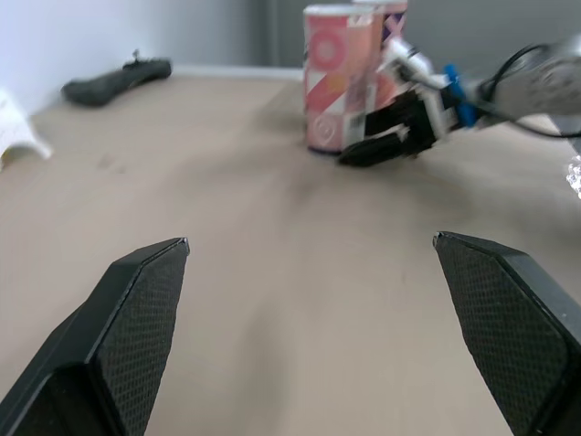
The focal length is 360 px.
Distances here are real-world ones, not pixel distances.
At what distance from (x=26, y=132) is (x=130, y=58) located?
384 millimetres

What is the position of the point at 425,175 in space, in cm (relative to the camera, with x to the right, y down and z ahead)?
(13.8, -4.4, 36.6)

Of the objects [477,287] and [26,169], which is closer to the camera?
[477,287]

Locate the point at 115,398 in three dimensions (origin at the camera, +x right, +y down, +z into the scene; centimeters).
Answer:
(-3.0, 3.1, 6.1)

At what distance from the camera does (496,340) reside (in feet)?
0.245

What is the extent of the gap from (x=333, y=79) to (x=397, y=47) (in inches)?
2.68

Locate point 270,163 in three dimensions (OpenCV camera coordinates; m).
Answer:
(-0.022, -0.062, 0.408)

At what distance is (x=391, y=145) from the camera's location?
1.225 feet

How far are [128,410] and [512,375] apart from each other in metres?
0.073

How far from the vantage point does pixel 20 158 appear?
0.455 m

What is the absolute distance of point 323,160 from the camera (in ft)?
1.338

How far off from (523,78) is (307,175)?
8.42 inches

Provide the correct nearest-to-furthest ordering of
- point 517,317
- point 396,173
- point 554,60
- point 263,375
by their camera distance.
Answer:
1. point 517,317
2. point 263,375
3. point 554,60
4. point 396,173

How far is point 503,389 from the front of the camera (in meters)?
0.073

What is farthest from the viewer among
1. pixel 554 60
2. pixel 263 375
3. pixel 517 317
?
pixel 554 60

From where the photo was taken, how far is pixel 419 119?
1.172ft

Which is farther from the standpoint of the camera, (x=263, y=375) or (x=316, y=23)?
(x=316, y=23)

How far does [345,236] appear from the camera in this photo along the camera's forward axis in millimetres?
286

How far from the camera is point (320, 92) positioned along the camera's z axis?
37.7 cm

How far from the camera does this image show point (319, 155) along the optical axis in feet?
1.370

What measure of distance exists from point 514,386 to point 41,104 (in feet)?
2.333

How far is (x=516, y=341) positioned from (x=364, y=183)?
298mm

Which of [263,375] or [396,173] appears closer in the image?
[263,375]
